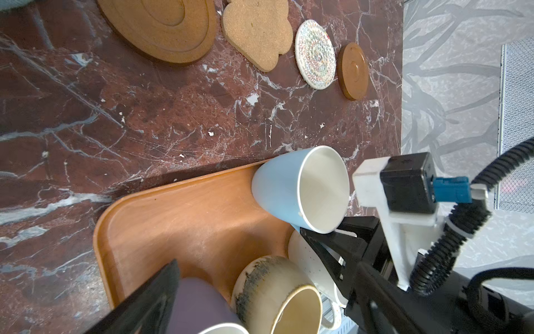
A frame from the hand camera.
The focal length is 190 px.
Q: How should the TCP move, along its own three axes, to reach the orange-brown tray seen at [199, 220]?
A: left by 0.077 m; down by 0.066 m; forward by 0.111 m
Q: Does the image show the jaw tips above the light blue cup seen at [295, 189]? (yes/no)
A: no
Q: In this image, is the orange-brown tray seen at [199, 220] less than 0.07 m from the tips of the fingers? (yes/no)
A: no
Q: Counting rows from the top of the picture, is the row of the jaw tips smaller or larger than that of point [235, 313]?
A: smaller
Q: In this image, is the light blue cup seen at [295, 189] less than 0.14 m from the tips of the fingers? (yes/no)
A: yes
